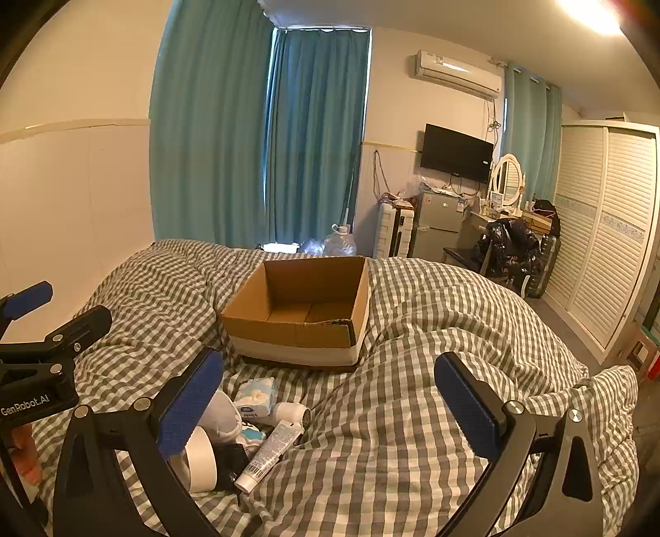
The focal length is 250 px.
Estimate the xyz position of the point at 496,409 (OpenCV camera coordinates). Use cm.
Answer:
(5.3, 4.3, 5.9)

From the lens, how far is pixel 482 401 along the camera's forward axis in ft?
0.212

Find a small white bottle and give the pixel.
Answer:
(291, 413)

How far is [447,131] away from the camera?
156.1 cm

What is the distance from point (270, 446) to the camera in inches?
7.90

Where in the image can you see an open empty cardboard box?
(305,310)

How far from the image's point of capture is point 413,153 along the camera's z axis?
1.735 m

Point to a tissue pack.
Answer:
(256, 394)

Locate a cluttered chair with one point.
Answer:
[507, 247]

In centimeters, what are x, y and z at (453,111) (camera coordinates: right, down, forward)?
(98.9, -132.8, 155.6)

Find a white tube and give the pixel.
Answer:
(270, 452)

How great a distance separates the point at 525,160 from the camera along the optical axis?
1540 mm

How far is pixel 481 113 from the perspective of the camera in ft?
4.990

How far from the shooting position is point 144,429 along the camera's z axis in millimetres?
48

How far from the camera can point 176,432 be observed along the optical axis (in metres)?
0.059

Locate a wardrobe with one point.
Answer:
[606, 231]
